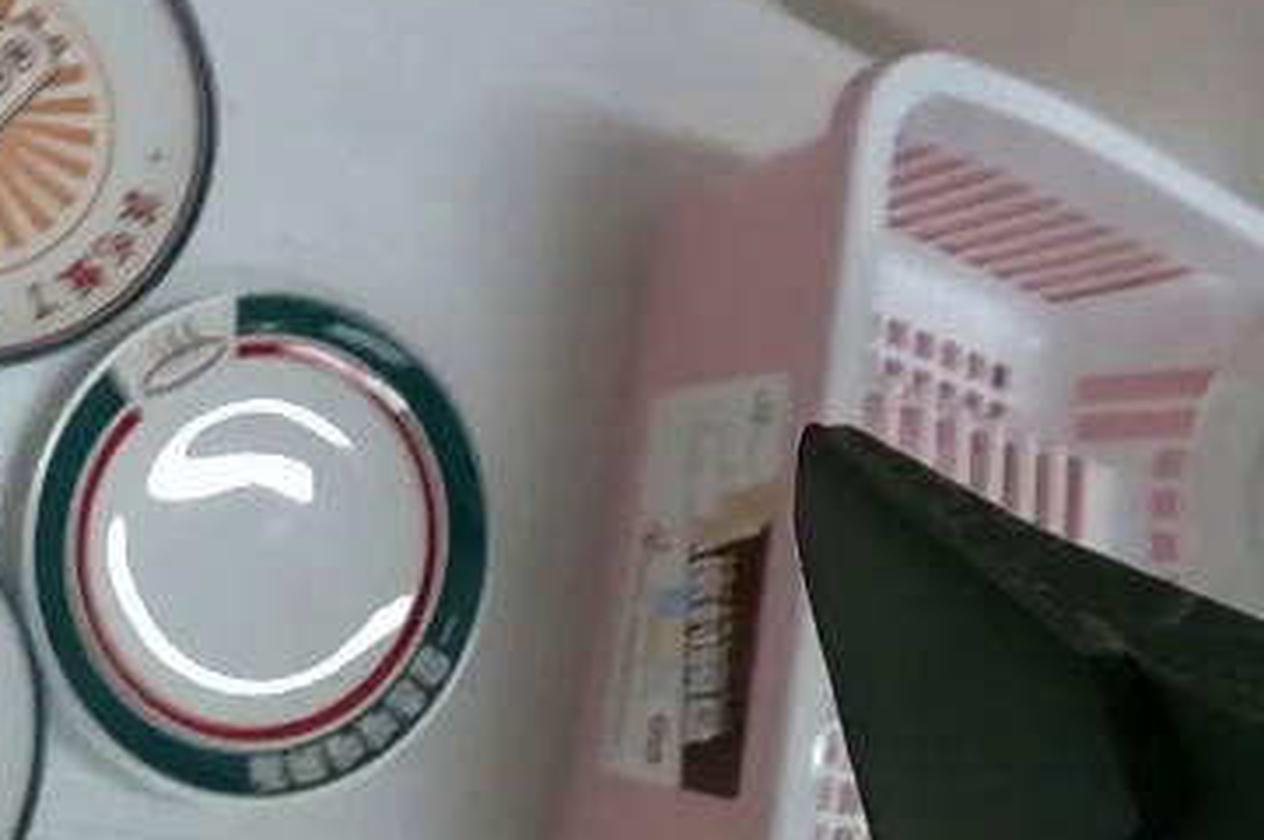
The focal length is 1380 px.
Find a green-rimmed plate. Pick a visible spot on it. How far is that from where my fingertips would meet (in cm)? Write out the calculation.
Where the fingertips would meet: at (379, 456), depth ≈ 14.9 cm
Green-rimmed plate: at (257, 586), depth ≈ 48.9 cm
Forward = object depth − fingertip depth = 48.9 − 14.9 = 34.0 cm
Right of the fingertips ≈ -5.7 cm
Down from the fingertips ≈ 8.4 cm
Total distance = √(forward² + right² + down²) = √(34.0² + (-5.7)² + 8.4²) = 35.5 cm
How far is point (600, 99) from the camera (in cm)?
60.6
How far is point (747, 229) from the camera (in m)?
0.539
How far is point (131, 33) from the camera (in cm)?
48.7
